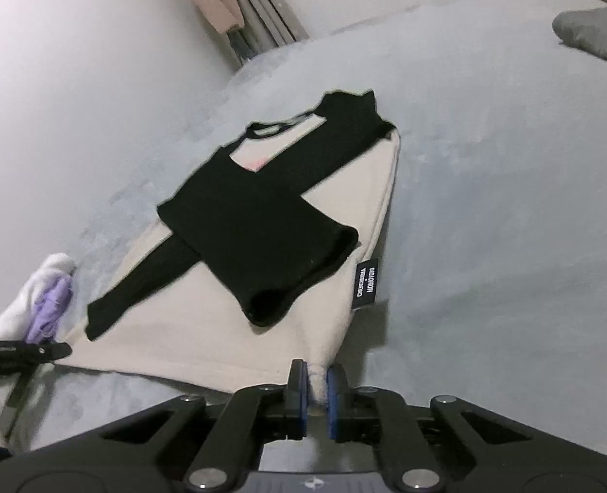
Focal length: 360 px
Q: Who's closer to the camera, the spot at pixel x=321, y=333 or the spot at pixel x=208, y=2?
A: Between the spot at pixel x=321, y=333 and the spot at pixel x=208, y=2, the one more in the foreground is the spot at pixel x=321, y=333.
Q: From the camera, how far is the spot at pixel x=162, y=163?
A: Along the camera's viewing axis, the spot at pixel x=162, y=163 is 31.4 in out.
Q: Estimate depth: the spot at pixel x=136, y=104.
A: In camera coordinates, the spot at pixel x=136, y=104 has a depth of 65.5 in.
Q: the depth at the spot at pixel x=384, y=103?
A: The spot at pixel x=384, y=103 sits 17.0 in from the camera.
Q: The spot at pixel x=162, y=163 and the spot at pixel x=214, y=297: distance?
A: The segment joining the spot at pixel x=162, y=163 and the spot at pixel x=214, y=297 has a length of 24.9 in.
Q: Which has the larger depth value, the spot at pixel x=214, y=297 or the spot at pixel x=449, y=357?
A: As for the spot at pixel x=214, y=297 and the spot at pixel x=449, y=357, the farther away is the spot at pixel x=214, y=297.
